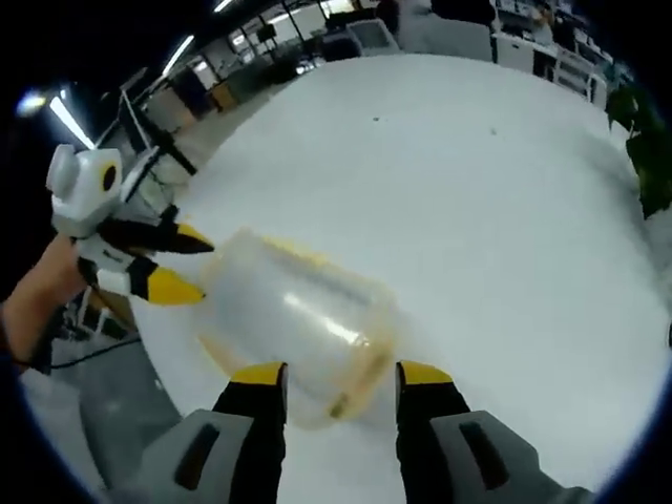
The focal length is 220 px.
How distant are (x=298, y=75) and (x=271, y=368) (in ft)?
16.678

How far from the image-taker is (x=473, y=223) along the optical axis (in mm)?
206

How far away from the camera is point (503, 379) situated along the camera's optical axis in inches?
5.21

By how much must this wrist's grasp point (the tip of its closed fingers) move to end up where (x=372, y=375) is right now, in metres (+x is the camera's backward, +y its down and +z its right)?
(-0.048, 0.047, 0.017)

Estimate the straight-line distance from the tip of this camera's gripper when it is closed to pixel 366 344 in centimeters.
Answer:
6.7

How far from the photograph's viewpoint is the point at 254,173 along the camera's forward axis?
0.384 metres

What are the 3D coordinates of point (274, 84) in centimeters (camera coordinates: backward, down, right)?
(-337.9, -357.4, -133.7)

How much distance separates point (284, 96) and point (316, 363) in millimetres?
812

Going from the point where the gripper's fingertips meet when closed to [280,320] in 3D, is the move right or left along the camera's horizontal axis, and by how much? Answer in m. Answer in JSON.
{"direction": "left", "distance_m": 0.075}

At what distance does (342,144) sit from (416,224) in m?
0.203

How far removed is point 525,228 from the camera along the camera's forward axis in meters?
0.180

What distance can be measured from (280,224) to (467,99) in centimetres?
44.6

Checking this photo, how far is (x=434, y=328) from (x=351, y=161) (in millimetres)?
252

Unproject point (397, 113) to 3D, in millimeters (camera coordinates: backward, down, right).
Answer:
(-340, -269, 107)

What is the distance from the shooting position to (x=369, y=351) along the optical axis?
187 mm

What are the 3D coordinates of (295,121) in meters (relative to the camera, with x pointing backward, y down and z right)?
(-0.447, -0.326, -0.105)

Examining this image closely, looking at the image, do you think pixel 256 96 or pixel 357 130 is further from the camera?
pixel 256 96

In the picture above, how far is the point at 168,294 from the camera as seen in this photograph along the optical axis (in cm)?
13.3

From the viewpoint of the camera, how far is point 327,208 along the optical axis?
27.8 cm

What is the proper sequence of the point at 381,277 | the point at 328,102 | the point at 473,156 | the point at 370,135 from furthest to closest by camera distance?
the point at 328,102 → the point at 370,135 → the point at 473,156 → the point at 381,277

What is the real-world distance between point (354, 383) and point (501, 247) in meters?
0.196

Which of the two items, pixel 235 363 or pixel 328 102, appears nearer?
pixel 235 363

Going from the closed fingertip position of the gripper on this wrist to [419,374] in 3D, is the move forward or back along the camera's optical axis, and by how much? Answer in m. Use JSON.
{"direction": "back", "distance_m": 0.042}

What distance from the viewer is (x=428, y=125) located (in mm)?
299

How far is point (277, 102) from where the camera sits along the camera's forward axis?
588 mm

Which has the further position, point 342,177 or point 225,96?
point 225,96

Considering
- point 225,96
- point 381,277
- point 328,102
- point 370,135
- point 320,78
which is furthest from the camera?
point 225,96
